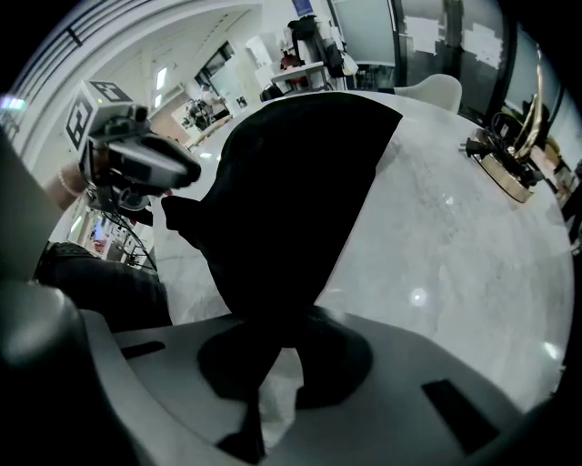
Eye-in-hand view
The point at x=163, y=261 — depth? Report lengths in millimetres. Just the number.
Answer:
205
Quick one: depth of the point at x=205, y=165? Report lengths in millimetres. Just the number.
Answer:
318
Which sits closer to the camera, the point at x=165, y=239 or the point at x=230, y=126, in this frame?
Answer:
point at x=165, y=239
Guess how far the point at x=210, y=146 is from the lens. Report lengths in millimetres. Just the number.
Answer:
388
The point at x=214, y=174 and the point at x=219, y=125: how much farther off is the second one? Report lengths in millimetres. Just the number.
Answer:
612
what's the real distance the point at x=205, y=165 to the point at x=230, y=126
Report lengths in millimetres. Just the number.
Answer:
248
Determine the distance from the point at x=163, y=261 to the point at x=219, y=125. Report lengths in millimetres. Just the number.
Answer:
1229
